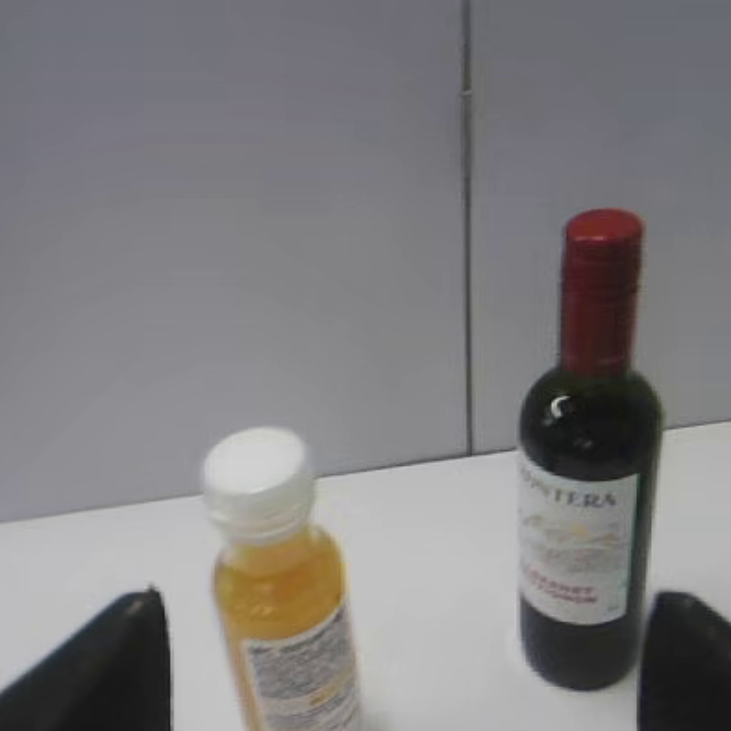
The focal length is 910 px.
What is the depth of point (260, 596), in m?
0.307
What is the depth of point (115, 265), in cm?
49.5
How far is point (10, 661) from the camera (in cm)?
46.9
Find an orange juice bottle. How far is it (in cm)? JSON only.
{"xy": [280, 574], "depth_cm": 30.5}
